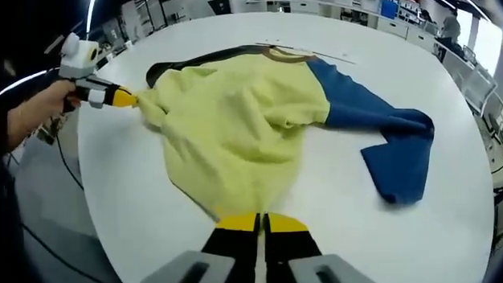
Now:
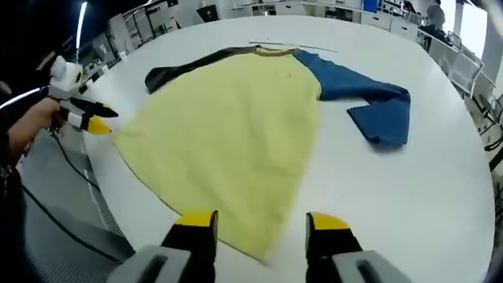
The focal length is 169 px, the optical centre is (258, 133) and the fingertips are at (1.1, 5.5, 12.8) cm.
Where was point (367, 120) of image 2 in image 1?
[382, 165]
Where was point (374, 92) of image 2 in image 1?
[394, 126]
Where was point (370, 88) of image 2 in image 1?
[389, 120]
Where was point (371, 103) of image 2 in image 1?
[389, 140]
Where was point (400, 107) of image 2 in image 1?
[421, 147]
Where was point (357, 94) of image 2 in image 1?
[373, 125]
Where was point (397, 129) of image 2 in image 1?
[414, 181]
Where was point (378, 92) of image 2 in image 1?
[398, 125]
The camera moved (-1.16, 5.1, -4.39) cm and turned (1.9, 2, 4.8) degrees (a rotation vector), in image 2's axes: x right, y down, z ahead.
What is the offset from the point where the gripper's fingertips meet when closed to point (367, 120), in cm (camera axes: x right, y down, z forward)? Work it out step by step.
In image 1: (382, 165)
Lens distortion: too large to triangulate
Estimated depth ≈ 21.1 cm
Right of the camera ≈ 16.1 cm
Down from the camera ≈ -2.0 cm
From the fingertips = (right, down, depth) - fingertips = (16.1, -2.0, 21.1) - (1.1, 5.5, 12.8) = (15.0, -7.5, 8.3) cm
Would the fingertips close on that exact spot? no
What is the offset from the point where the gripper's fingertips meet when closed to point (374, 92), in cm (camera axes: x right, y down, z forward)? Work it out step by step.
In image 1: (394, 126)
Lens distortion: too large to triangulate
Estimated depth ≈ 23.8 cm
Right of the camera ≈ 20.3 cm
Down from the camera ≈ -7.2 cm
From the fingertips = (right, down, depth) - fingertips = (20.3, -7.2, 23.8) - (1.1, 5.5, 12.8) = (19.2, -12.7, 11.0) cm
Would the fingertips close on that exact spot? no
